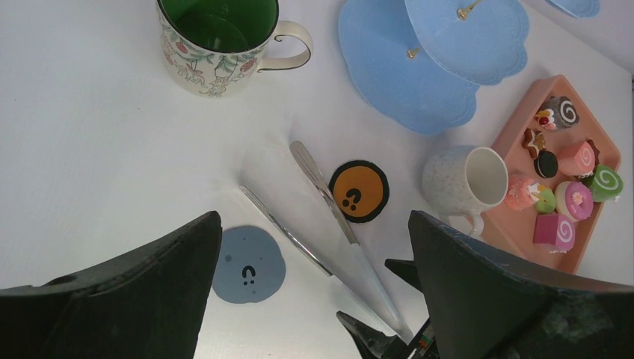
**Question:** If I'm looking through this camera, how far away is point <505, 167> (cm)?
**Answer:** approx. 41.6 cm

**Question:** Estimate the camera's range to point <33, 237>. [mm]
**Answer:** approx. 287 mm

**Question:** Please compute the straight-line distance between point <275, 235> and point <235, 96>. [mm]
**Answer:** approx. 169 mm

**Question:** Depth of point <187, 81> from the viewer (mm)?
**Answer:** approx. 333 mm

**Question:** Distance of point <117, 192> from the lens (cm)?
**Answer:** approx. 31.7 cm

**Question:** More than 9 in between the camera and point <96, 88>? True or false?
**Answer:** true

